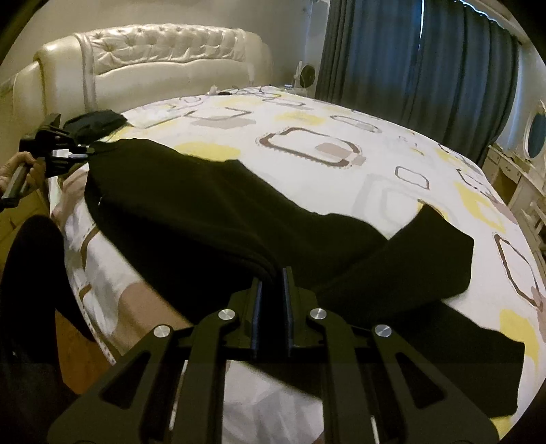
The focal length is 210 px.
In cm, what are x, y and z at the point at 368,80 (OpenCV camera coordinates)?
(131.8, -193.8, 220.2)

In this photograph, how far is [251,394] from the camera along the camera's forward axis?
12.0 cm

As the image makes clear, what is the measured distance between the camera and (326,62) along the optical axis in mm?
2328

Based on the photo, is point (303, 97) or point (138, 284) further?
point (303, 97)

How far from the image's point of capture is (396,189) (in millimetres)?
404

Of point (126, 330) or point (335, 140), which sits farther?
point (335, 140)

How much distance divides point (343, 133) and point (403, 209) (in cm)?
47.0

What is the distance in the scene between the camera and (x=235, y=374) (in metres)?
0.132

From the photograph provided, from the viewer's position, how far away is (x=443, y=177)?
21.54 inches

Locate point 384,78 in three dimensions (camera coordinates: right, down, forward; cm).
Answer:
(150.8, -192.0, 205.8)

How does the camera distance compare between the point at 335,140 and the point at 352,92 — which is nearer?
the point at 335,140

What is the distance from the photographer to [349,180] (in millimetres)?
401

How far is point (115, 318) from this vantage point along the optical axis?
150mm

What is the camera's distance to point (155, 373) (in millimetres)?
44

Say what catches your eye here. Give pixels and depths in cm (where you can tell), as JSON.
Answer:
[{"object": "white dresser", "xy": [519, 181]}, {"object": "cream tufted headboard", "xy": [164, 58], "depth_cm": 84.4}, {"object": "patterned bed sheet", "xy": [307, 143], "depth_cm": 54.2}]

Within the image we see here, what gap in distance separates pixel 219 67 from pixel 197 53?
207 millimetres

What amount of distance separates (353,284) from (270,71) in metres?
2.086

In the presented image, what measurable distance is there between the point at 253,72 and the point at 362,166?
1522 millimetres
